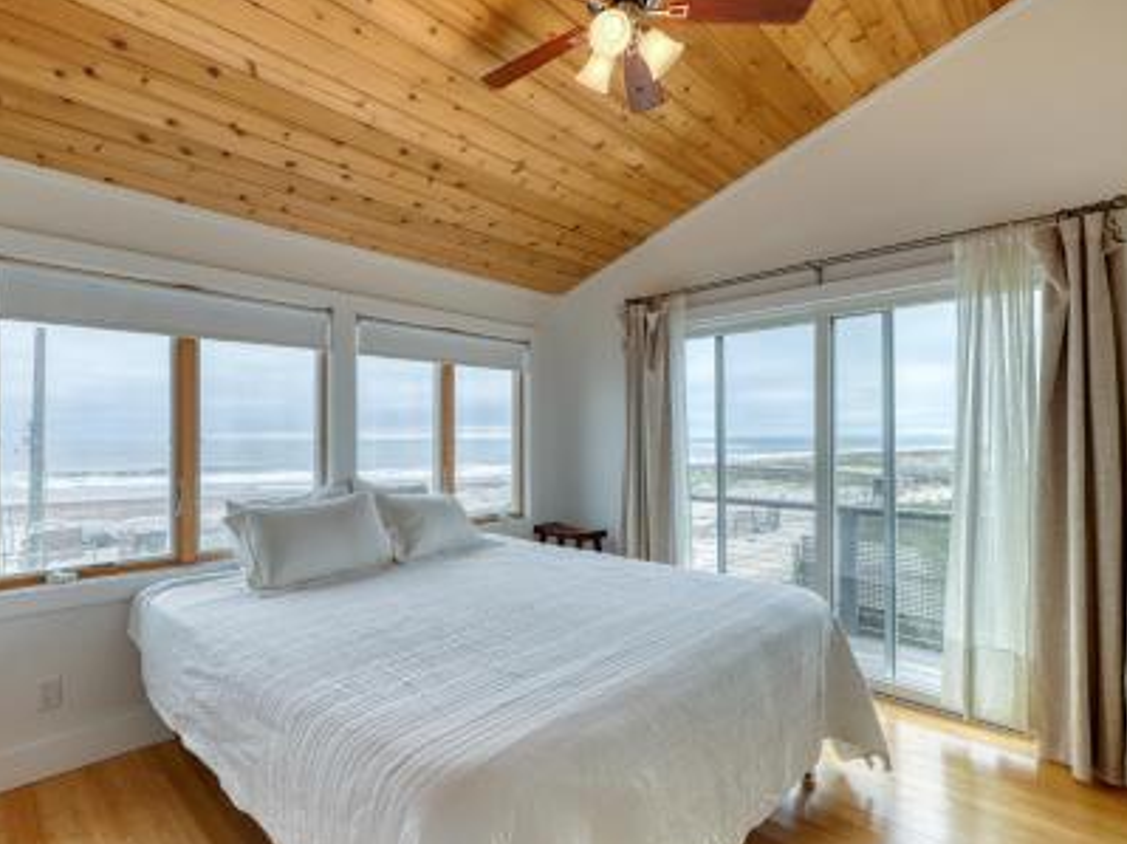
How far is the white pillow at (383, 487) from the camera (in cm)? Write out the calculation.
Endpoints: (347, 482), (427, 491)
Physical span ≈ 40.6 cm
Apparent span = √((427 − 347)² + (491 − 482)²) = 81 px
Focal length ≈ 620 px
Distance from the camera = focal length × physical span / apparent span = 620 × 40.6 / 81 = 310.8 cm
